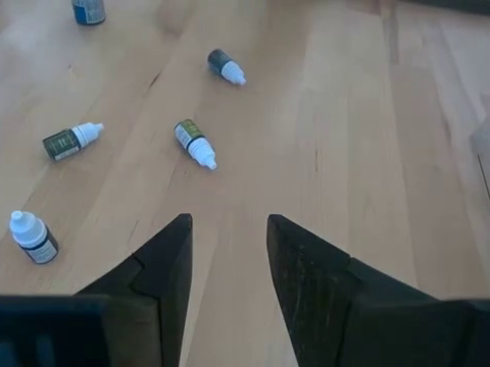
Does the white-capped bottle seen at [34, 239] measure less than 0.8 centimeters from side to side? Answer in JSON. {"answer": false}
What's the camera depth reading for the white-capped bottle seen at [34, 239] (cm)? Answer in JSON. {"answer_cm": 19}
